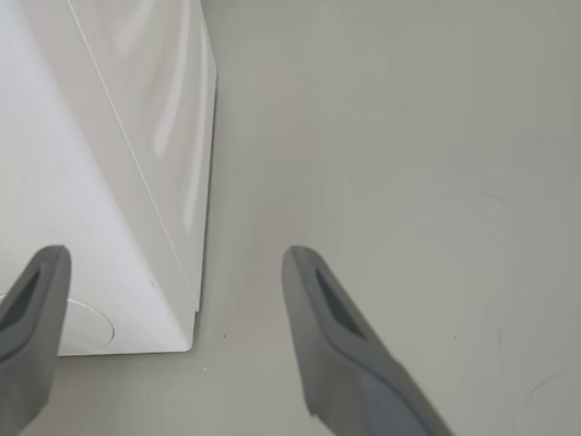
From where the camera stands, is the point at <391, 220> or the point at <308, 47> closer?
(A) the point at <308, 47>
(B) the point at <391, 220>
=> (B)
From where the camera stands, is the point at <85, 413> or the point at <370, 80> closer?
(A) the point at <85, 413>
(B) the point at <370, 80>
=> (A)
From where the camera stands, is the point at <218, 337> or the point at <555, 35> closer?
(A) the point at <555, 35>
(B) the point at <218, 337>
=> (B)
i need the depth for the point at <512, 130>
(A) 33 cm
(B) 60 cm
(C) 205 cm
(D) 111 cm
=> (B)
